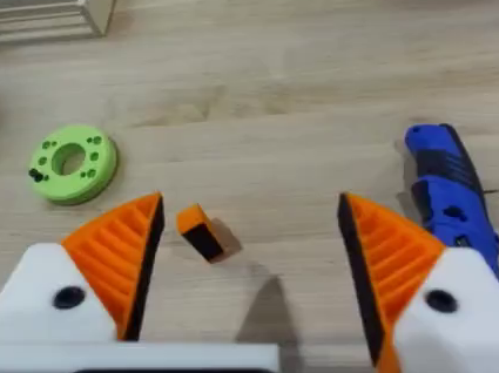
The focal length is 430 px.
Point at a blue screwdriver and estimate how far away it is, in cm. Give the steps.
Position in the image: (451, 196)
Edges: (421, 216), (483, 193)
Size in the image = √((483 − 421)² + (216 − 193)²) = 66 px
Actual size ≈ 5.1 cm
Depth = focal length × actual size ÷ size in the image = 430 × 5.1 ÷ 66 = 33.2 cm
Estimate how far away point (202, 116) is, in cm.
46.2
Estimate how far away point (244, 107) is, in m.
0.458
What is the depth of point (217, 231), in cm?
40.3
